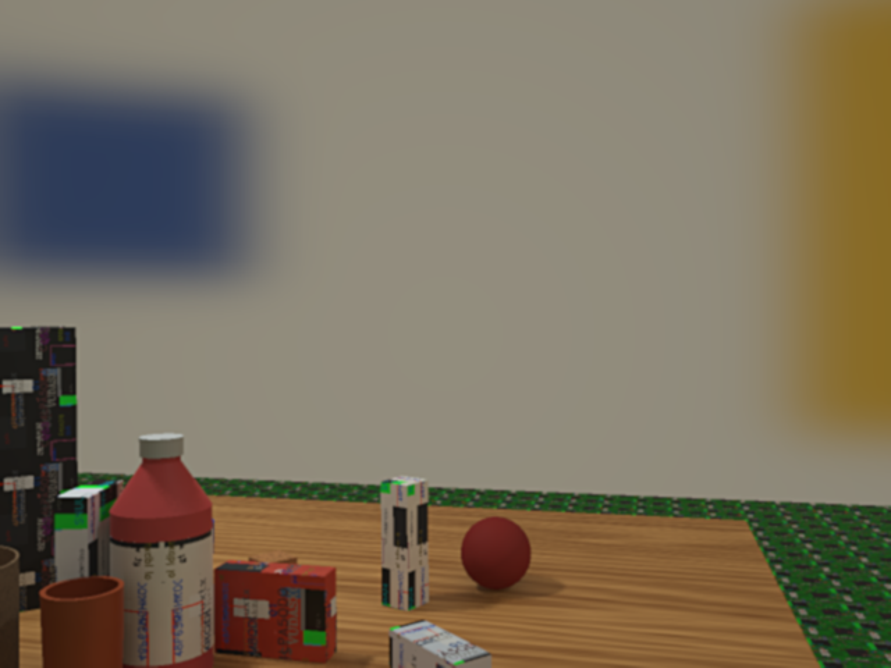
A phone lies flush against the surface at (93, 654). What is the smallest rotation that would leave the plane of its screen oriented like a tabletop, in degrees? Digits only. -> 88
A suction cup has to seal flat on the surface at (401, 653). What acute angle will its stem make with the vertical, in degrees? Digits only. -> 90
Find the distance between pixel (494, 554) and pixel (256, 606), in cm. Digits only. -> 22.1
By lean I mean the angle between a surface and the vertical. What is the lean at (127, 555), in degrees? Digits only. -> 0
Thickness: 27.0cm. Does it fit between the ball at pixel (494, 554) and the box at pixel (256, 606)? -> No.
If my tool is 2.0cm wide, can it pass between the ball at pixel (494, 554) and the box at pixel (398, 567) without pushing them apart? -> Yes.
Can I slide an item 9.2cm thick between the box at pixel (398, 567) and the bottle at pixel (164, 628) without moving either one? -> Yes.
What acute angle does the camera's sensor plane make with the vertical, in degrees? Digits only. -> 1
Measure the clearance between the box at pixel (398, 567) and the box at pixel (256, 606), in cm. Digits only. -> 9.8
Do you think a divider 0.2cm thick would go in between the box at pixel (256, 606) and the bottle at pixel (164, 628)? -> Yes.
